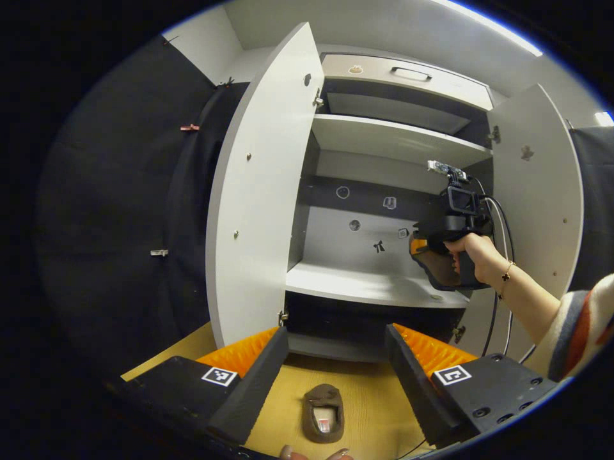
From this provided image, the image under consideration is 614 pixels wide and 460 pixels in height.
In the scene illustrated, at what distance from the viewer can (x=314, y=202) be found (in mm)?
713

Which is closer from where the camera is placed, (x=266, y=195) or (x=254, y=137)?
(x=254, y=137)

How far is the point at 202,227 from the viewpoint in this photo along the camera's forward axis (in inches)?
37.44

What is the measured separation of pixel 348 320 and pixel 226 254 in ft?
1.796

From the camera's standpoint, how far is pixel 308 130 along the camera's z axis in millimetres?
418

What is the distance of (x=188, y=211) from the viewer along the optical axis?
0.925 metres

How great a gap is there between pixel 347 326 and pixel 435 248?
421 mm

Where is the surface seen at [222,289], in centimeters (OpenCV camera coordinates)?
(-10.1, 7.7, 21.7)

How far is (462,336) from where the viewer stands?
332 mm

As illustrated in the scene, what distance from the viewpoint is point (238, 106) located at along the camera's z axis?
0.184m

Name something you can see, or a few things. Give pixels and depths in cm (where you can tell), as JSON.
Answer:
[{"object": "floor", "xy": [369, 396]}, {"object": "shoe cabinet", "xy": [375, 166], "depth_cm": 65.7}]

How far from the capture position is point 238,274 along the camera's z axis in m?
0.250

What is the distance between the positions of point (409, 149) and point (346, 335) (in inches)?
25.86

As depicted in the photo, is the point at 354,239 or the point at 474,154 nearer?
the point at 474,154

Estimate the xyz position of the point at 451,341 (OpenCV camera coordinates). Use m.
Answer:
(0.373, 0.344, 0.366)

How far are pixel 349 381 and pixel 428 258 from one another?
1.508 ft

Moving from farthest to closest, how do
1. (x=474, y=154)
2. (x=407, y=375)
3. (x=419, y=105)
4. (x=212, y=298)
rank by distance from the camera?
(x=419, y=105) → (x=474, y=154) → (x=212, y=298) → (x=407, y=375)

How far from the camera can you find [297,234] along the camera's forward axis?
1.946 feet
